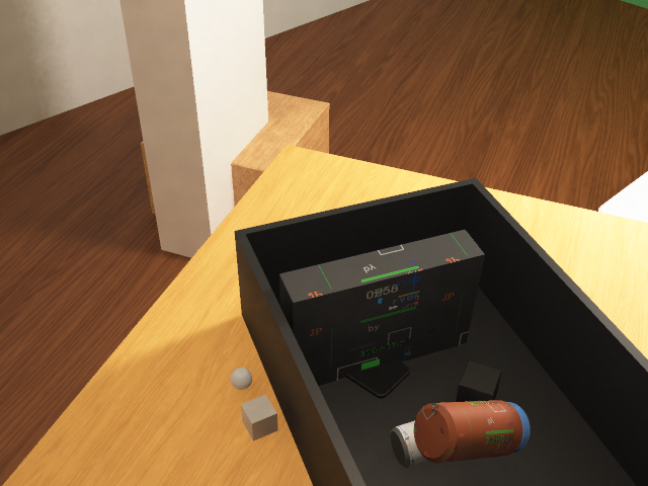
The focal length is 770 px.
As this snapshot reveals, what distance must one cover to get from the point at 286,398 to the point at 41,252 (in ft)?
5.79

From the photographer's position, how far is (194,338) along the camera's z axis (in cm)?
118.4

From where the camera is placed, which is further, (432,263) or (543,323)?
(543,323)

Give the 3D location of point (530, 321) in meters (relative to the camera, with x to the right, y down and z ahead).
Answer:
(0.307, 0.117, 1.141)

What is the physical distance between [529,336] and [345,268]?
0.33m

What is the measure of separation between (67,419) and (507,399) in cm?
61.8

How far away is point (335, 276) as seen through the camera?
101.5cm

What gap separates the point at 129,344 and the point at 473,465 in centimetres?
53.9

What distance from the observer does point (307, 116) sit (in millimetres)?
2659

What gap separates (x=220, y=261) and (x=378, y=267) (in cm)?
39.0

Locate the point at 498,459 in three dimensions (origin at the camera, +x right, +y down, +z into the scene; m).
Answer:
(0.230, 0.285, 1.010)

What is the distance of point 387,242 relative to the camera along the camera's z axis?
1226mm

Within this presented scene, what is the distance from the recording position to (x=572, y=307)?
1.03m

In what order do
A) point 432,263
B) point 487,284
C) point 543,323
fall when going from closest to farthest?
point 432,263, point 543,323, point 487,284

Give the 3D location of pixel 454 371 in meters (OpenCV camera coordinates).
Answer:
(0.192, 0.189, 1.130)

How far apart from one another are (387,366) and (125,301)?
4.661 feet

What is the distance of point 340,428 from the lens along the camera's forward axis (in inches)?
41.25

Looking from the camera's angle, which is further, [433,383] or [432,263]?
[433,383]

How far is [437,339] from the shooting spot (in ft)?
3.74

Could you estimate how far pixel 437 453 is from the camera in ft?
2.87

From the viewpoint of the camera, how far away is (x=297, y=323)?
100.5 centimetres

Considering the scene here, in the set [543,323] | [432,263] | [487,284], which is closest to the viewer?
[432,263]
